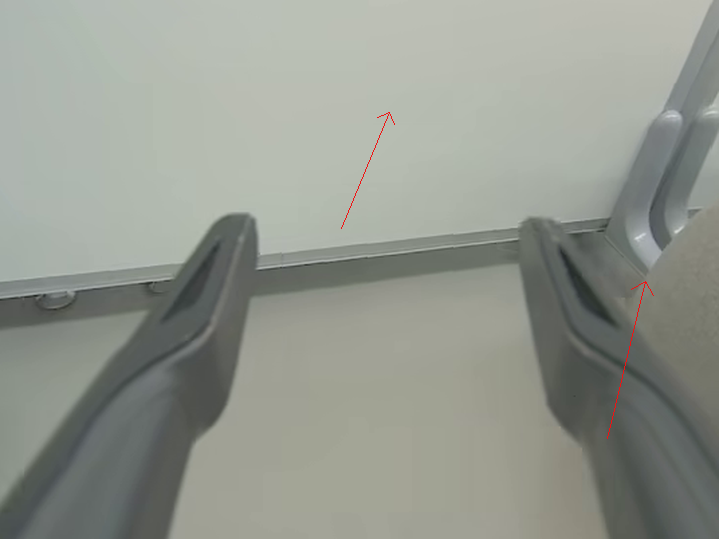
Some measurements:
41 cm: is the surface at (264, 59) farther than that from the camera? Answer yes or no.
yes

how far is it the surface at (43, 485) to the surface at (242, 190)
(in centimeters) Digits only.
57.6

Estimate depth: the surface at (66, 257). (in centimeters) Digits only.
61.7

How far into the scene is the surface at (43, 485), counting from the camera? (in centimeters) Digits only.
6.6

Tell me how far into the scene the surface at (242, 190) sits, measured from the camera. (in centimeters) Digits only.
62.8

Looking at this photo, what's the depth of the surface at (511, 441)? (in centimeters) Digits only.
66.1

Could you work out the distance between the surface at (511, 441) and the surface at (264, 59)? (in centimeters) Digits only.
43.4

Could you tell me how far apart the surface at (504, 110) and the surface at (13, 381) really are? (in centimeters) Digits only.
55.3

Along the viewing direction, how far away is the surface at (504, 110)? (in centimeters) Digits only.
66.6

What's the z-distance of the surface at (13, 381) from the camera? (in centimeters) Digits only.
62.9

